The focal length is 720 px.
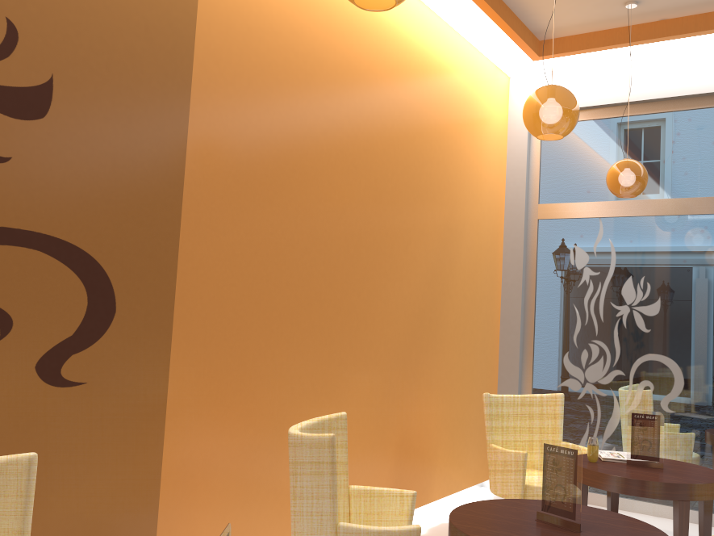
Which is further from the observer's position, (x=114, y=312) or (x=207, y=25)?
(x=207, y=25)

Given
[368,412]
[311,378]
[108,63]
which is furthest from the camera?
[368,412]

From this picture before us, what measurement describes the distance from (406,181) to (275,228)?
1.52m

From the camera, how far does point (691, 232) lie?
19.5 feet

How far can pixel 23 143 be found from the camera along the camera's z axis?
2.70m

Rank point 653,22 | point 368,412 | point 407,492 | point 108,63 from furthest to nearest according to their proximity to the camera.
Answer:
1. point 653,22
2. point 368,412
3. point 407,492
4. point 108,63

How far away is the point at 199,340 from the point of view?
3.47 metres

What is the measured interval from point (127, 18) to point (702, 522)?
4.25 m

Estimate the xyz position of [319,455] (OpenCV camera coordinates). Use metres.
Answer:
(-0.14, 0.73, 2.80)

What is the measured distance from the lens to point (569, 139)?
6568 millimetres

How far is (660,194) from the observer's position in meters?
6.09

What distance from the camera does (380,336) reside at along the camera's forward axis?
192 inches

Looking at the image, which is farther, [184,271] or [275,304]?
[275,304]

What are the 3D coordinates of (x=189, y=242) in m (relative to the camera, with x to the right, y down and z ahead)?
(-0.79, -0.12, 3.41)

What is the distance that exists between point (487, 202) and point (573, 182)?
827 millimetres

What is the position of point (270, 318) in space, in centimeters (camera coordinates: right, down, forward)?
(-47, 28, 391)

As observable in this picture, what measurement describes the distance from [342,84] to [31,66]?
6.98 ft

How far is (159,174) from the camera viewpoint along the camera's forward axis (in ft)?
10.7

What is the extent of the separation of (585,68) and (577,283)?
1.96 meters

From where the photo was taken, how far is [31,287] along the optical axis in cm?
274

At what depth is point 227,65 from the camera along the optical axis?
11.9ft

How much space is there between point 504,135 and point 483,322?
181 cm

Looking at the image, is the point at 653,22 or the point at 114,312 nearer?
the point at 114,312
